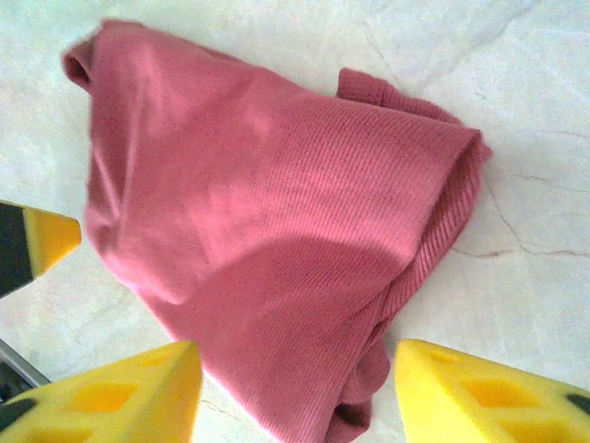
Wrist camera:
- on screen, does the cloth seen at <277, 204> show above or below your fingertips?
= above
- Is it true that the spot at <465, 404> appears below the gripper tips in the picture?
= yes
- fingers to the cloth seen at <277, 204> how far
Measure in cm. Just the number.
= 6.8
